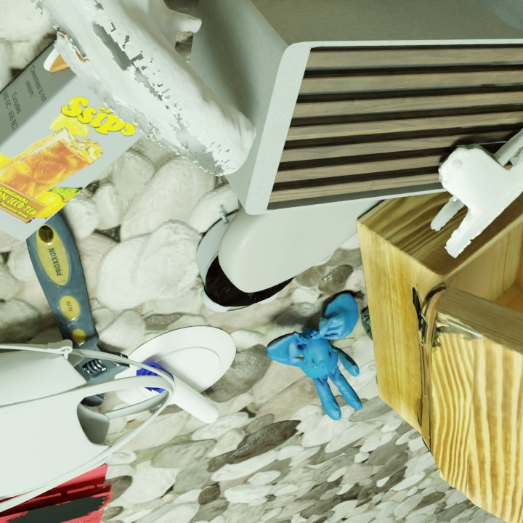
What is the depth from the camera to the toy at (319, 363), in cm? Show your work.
Edge pixels: (336, 294), (336, 420)
Physical size across the view: about 14.2 cm
Size in pixels = 420 - 294 = 126 px
Focal length: about 670 px
Distance = focal length * physical size / size in pixels = 670 * 14.2 / 126 = 75.5 cm
